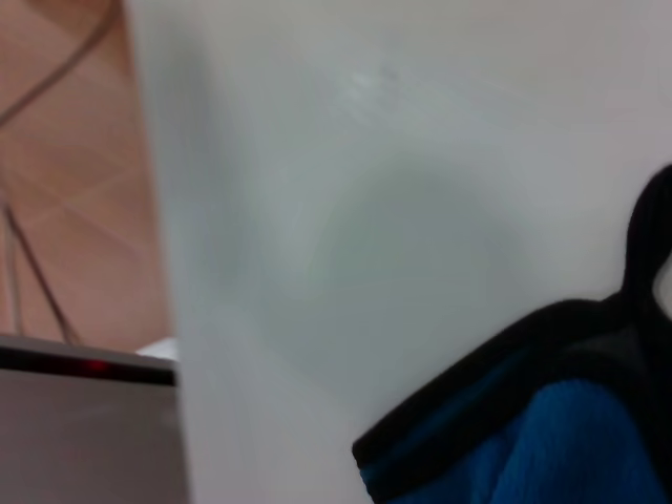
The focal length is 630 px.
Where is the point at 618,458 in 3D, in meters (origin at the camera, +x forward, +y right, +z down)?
(0.195, 0.084, 0.062)

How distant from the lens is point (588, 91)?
222 mm

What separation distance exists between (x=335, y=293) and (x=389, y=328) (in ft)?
0.087

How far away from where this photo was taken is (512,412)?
0.681ft

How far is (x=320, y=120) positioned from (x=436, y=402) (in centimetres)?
12.6

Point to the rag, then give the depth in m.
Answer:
[572, 442], 0.197 m

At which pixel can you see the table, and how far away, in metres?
(399, 210), 0.244 metres

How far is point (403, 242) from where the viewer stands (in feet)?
0.790

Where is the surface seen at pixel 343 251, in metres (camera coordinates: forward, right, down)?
(0.251, 0.000, -0.001)

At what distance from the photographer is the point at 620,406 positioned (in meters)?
0.197

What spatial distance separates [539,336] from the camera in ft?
0.690

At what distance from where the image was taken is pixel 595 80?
0.222m

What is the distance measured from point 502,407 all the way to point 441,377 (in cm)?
2.2

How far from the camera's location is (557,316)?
0.210m

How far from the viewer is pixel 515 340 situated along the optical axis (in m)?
0.214

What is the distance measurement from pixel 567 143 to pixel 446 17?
0.237 feet
